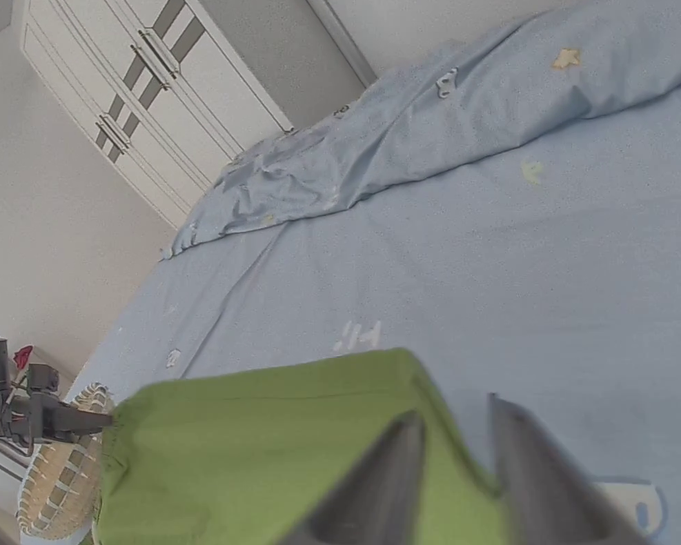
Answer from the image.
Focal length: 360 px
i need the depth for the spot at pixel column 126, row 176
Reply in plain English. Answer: The depth of the spot at pixel column 126, row 176 is 85.5 inches.
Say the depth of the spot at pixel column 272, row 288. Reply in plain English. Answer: Relative to the camera, the spot at pixel column 272, row 288 sits at a depth of 19.6 inches.
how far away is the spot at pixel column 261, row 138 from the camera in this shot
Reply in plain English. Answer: The camera sees the spot at pixel column 261, row 138 at a depth of 53.8 inches.
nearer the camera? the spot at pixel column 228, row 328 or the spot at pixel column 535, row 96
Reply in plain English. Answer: In the comparison between the spot at pixel column 228, row 328 and the spot at pixel column 535, row 96, the closer to the camera is the spot at pixel column 535, row 96.
